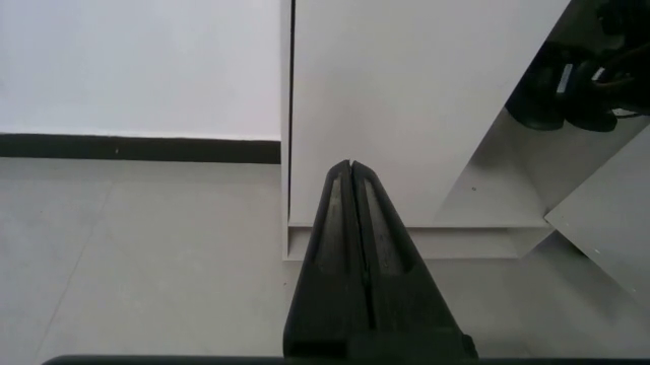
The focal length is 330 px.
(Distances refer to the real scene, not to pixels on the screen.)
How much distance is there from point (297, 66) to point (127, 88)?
0.378 meters

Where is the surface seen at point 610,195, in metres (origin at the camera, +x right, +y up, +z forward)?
(0.352, -0.012, 0.400)

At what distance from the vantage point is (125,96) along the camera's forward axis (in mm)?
522

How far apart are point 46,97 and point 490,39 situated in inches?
24.52

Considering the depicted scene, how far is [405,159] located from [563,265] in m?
0.441

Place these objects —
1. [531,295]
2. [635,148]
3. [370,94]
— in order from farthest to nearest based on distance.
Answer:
1. [531,295]
2. [635,148]
3. [370,94]

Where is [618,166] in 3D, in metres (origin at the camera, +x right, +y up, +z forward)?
(0.347, 0.022, 0.386)

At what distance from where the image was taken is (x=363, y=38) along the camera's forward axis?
0.837 ft

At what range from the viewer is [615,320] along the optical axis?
21.19 inches

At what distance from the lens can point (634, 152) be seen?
1.205 feet

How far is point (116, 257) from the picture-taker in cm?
50.9

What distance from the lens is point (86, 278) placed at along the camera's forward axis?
48.6cm

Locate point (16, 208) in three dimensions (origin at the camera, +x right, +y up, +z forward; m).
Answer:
(-0.503, -0.038, 0.537)

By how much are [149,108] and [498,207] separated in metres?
0.574

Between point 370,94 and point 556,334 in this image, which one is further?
point 556,334

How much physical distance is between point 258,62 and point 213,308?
0.369 metres

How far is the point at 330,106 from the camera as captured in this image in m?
0.301

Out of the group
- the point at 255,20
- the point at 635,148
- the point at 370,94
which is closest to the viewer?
the point at 370,94

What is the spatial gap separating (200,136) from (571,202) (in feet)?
1.913

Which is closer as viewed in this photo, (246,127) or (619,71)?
(619,71)

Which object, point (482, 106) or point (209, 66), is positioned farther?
point (209, 66)

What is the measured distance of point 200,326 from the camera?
463 millimetres

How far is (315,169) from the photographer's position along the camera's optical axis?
364 mm
